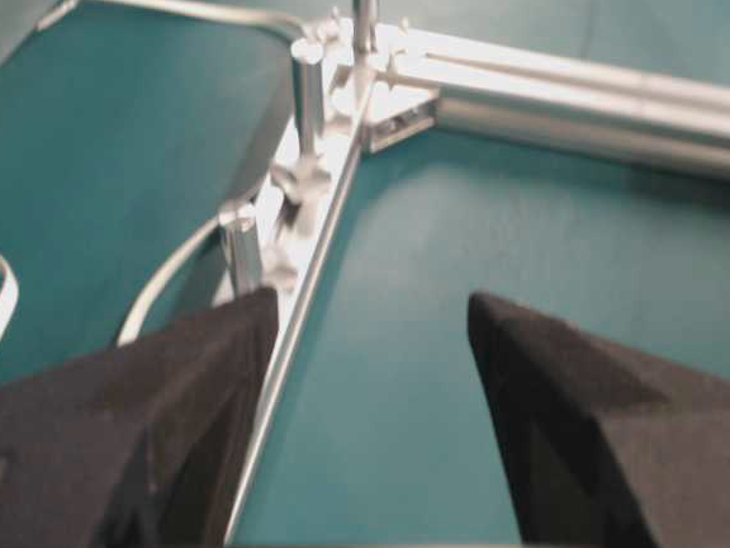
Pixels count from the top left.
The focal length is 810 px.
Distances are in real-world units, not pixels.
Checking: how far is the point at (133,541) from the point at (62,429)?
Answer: 1.5 centimeters
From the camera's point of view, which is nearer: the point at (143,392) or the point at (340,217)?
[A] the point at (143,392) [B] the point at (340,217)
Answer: [A] the point at (143,392)
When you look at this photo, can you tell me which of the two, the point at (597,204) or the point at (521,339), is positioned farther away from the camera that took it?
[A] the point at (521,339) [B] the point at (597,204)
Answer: [B] the point at (597,204)
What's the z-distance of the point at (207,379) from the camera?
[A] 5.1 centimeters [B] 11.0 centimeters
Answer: [B] 11.0 centimeters
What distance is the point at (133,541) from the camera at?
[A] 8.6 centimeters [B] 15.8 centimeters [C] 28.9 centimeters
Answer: [A] 8.6 centimeters
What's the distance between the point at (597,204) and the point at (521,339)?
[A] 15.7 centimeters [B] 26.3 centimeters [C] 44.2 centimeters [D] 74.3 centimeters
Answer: [B] 26.3 centimeters
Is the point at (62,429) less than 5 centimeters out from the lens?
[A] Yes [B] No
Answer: [B] No
